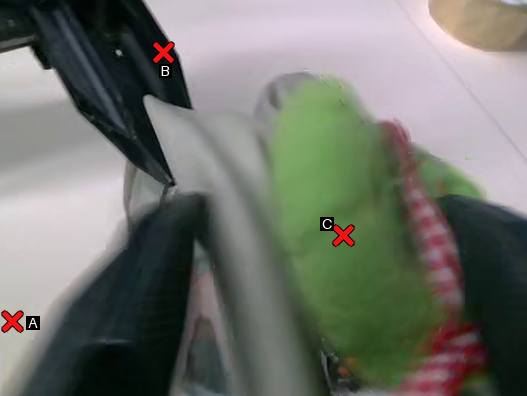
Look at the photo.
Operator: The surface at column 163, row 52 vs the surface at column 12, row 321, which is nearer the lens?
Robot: the surface at column 163, row 52
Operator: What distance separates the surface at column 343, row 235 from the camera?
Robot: 3.3 in
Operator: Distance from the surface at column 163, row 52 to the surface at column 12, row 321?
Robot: 6.3 in
